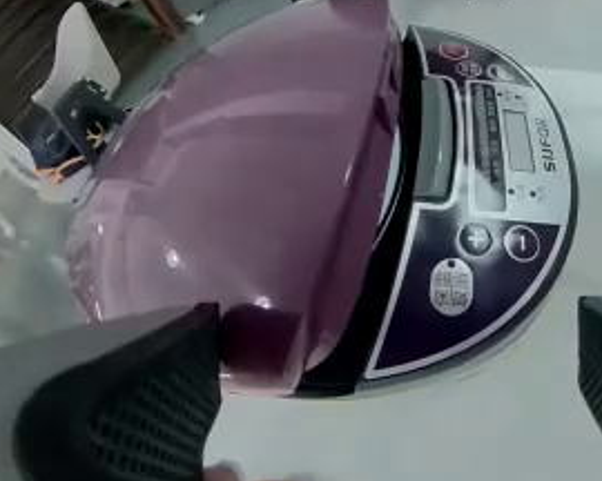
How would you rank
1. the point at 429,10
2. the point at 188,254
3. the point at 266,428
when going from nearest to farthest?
the point at 188,254
the point at 266,428
the point at 429,10

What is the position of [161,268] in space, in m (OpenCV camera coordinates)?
(-0.048, 0.011, 0.120)

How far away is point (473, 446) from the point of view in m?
0.267

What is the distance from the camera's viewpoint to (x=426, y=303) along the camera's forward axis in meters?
0.125

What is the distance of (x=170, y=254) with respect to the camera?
0.118m

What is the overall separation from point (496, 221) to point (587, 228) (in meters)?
0.252

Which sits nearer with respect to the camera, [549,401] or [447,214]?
[447,214]

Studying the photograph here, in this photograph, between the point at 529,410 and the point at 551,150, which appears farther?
the point at 529,410

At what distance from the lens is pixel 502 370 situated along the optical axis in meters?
0.276

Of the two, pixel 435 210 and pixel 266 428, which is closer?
pixel 435 210

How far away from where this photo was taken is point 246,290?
0.353 ft

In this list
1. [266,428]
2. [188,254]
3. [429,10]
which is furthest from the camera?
[429,10]

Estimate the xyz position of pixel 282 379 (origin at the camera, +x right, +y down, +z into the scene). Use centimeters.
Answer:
(-0.7, 4.3, 10.8)

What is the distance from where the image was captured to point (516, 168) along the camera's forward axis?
0.130 meters

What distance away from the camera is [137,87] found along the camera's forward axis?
2363mm

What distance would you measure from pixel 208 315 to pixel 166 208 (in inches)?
1.73

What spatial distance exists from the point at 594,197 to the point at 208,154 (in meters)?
0.374

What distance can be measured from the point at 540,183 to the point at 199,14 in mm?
3209

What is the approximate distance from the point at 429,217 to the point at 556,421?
260mm

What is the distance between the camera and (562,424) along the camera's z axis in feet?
0.765

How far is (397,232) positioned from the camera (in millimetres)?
137

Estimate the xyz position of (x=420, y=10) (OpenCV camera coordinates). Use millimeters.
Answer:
(685, -1409, 1634)

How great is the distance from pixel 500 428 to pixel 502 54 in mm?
312
